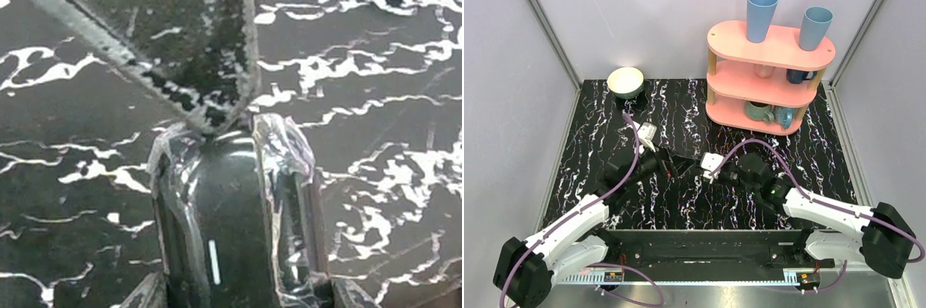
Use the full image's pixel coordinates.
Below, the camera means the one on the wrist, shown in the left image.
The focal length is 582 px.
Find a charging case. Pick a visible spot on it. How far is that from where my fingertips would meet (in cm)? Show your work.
Where the fingertips would meet: at (252, 289), depth: about 14.9 cm
Charging case: at (231, 252), depth: about 12.7 cm
Ahead = object depth - fingertip depth = 12.7 - 14.9 = -2.2 cm
Right of the fingertips: about -0.4 cm
Down from the fingertips: about -1.1 cm
Straight-line distance = sqrt(ahead^2 + right^2 + down^2) = sqrt((-2.2)^2 + (-0.4)^2 + (-1.1)^2) = 2.5 cm
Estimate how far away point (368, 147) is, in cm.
45.1
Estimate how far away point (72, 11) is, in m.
0.079
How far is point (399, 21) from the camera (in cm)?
53.2
